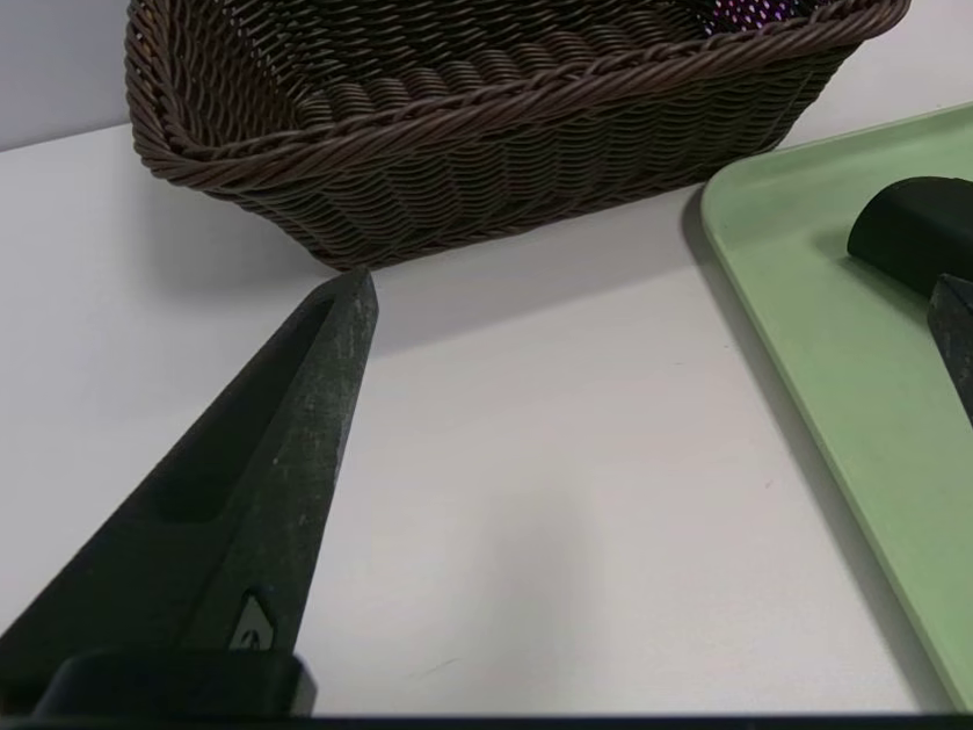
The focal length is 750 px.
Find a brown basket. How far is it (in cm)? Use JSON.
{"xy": [436, 70], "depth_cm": 42.5}
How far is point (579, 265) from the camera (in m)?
0.342
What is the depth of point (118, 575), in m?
0.067
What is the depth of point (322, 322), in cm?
10.5
